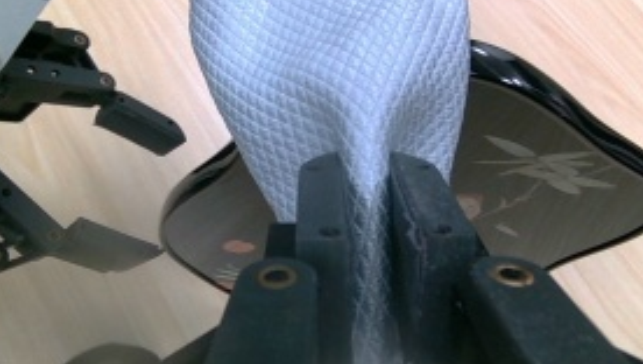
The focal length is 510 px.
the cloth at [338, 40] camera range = 0.100 metres
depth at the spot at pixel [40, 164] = 0.361 metres
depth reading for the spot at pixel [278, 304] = 0.064 metres
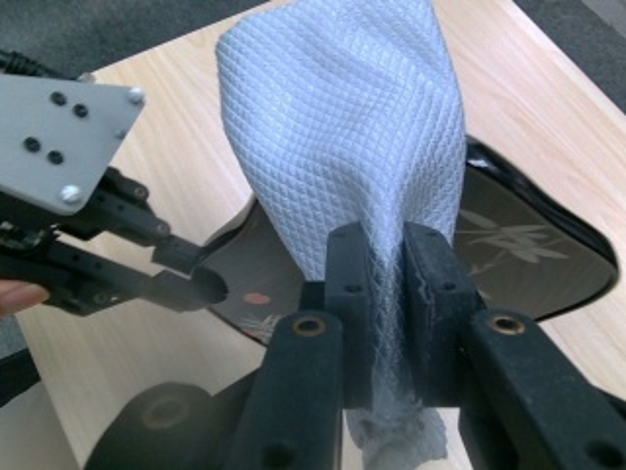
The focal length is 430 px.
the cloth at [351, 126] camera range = 0.099 metres
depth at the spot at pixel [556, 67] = 0.449 metres
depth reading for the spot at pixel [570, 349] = 0.348 metres
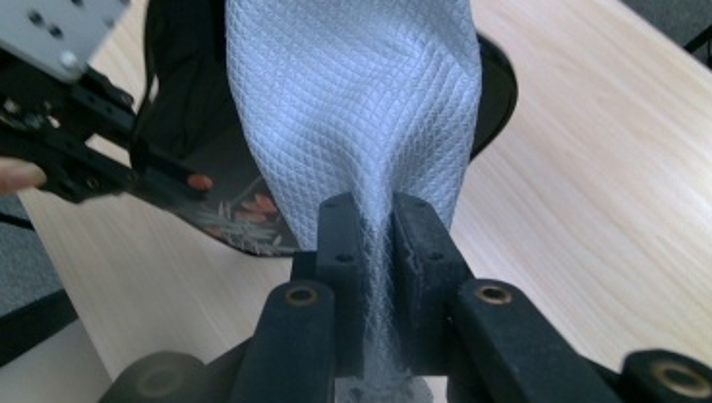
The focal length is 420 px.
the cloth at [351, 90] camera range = 0.102 metres
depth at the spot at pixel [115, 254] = 0.342 metres
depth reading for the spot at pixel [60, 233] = 0.347 metres
